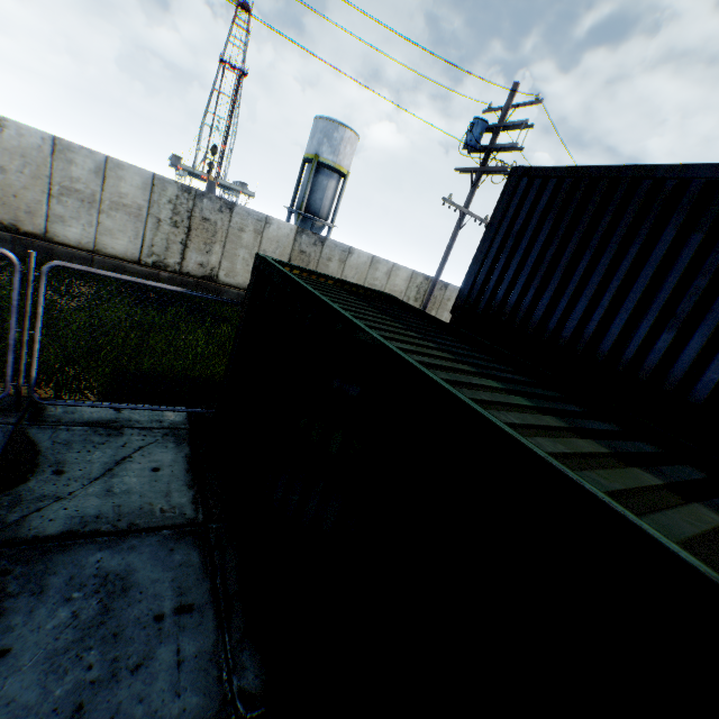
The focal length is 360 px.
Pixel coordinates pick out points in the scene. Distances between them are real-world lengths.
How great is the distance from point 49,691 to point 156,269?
12.2m

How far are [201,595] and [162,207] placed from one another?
12.0 metres

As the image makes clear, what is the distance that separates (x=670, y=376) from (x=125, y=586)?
6479 mm

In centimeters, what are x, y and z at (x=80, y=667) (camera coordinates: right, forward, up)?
(-210, 271, -232)

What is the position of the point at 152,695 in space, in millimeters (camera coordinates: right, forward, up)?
(-1557, 2701, -2528)

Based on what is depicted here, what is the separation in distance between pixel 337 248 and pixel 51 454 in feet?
41.0

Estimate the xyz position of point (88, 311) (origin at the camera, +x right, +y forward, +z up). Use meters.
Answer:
(-6.46, 8.55, 1.14)

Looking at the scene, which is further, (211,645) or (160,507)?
(160,507)

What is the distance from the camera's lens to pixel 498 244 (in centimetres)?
697

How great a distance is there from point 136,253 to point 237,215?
3579mm

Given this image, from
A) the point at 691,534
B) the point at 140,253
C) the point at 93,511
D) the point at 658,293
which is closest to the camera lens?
the point at 691,534

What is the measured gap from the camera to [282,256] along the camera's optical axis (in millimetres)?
14195

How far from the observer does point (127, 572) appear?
3.46 meters

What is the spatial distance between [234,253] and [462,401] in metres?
13.2

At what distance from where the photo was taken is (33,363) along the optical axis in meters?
4.76

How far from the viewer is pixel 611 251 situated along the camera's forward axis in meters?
5.29

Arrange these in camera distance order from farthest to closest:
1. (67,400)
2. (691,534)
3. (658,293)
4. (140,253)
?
(140,253) → (67,400) → (658,293) → (691,534)

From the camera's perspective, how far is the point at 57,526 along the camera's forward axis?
3.64 m

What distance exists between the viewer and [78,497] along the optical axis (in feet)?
13.2

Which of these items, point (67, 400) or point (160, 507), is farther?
point (67, 400)

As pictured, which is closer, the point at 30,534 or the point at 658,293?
the point at 30,534

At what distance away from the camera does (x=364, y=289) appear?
247 inches

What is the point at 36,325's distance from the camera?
4609mm
